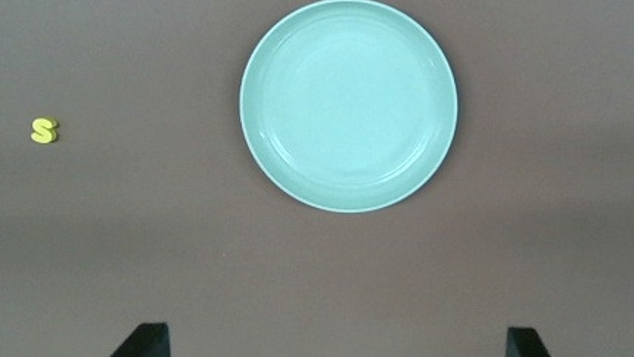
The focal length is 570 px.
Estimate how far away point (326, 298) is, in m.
0.588
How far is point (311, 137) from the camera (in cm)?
54.4
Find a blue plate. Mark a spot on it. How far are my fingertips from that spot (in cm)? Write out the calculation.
Where the fingertips would meet: pixel (343, 340), depth: about 16.4 cm
Blue plate: pixel (350, 86), depth: about 53.5 cm
Forward = object depth - fingertip depth = 53.5 - 16.4 = 37.1 cm
Right of the fingertips: about -1.8 cm
Down from the fingertips: about -10.3 cm
Total distance = sqrt(forward^2 + right^2 + down^2) = sqrt(37.1^2 + (-1.8)^2 + (-10.3)^2) = 38.5 cm
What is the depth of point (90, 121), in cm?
55.2
